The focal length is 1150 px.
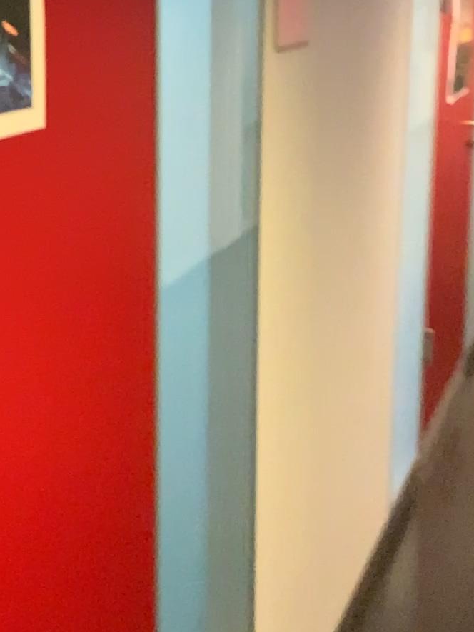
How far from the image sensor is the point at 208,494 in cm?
212

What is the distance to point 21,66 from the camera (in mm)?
1115

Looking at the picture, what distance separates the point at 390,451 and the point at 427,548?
1.24ft

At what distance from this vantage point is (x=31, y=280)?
1206mm

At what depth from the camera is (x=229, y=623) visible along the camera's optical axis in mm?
2216

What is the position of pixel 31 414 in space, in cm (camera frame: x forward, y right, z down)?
(124, -22, 11)

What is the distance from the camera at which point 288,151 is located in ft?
6.54

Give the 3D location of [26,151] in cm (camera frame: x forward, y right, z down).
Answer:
(116, -22, -17)

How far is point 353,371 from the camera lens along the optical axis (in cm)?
291

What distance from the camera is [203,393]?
2049 millimetres

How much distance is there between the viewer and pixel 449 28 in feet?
12.2

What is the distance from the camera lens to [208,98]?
1912mm

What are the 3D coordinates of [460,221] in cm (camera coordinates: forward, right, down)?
(410, 79, -33)
